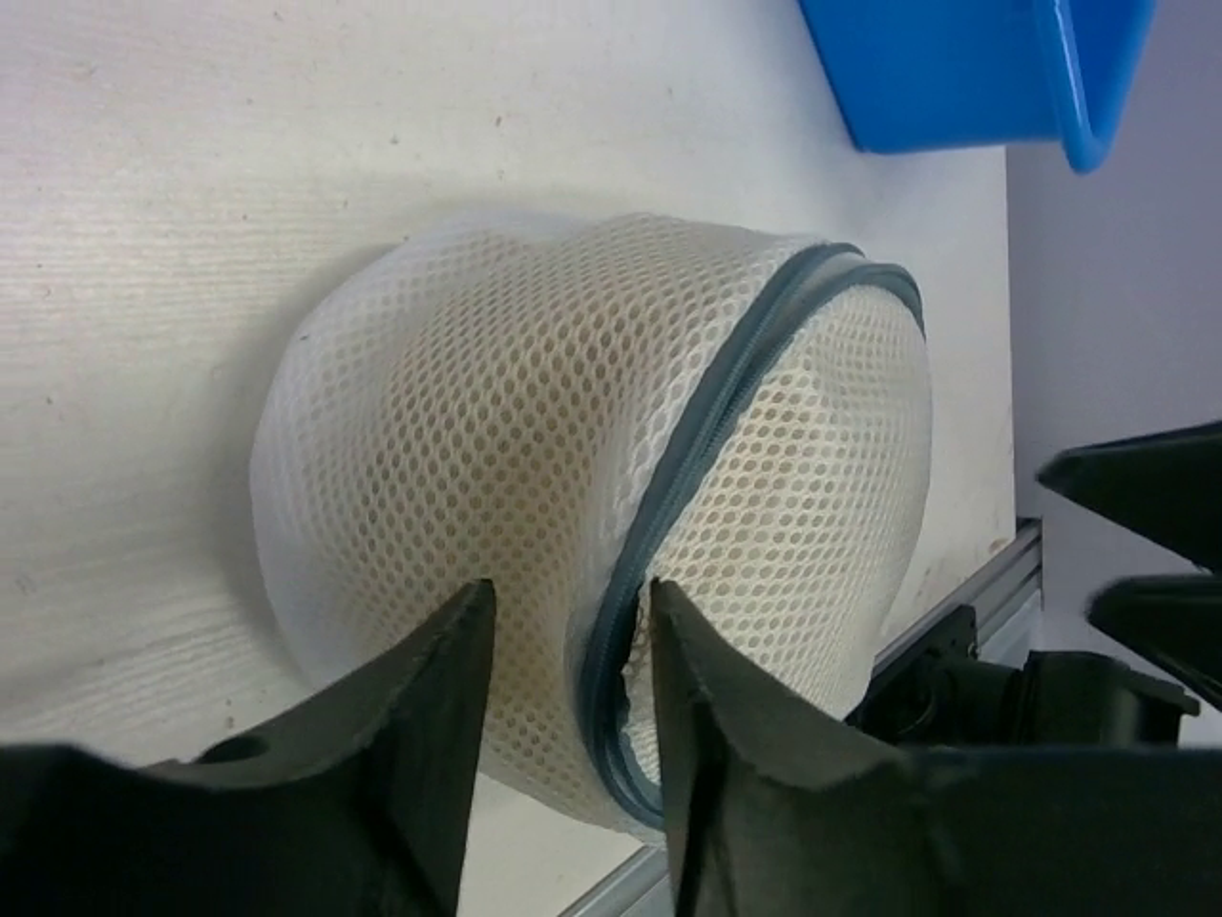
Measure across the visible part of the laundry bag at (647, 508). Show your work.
Actual span ≈ 17.8 cm
Edges: (273, 384), (894, 591)
Apparent span = √((894 − 273)² + (591 − 384)²) = 655 px
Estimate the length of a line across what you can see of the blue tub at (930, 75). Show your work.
Actual span ≈ 16.5 cm
Edges: (831, 85), (1129, 85)
Apparent span = 1129 − 831 = 298 px
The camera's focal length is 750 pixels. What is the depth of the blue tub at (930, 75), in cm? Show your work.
Depth = focal length × actual span ÷ apparent span = 750 × 16.5 ÷ 298 = 41.5 cm
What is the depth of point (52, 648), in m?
0.177
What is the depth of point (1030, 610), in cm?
72.4
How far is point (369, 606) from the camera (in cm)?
17.2
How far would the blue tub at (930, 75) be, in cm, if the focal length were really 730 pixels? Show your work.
Depth = focal length × actual span ÷ apparent span = 730 × 16.5 ÷ 298 = 40.4 cm
